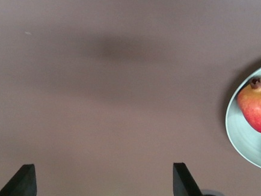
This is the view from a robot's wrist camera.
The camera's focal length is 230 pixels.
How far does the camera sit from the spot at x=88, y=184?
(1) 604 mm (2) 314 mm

(1) 604 mm

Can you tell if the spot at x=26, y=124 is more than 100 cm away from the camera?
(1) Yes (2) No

(2) No

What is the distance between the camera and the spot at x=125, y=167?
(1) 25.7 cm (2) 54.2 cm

(2) 54.2 cm

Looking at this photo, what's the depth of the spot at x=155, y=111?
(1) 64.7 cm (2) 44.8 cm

(2) 44.8 cm

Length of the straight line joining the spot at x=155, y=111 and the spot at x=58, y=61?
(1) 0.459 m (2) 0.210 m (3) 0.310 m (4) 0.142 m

(2) 0.210 m

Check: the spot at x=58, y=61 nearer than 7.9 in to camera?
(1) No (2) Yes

(1) No

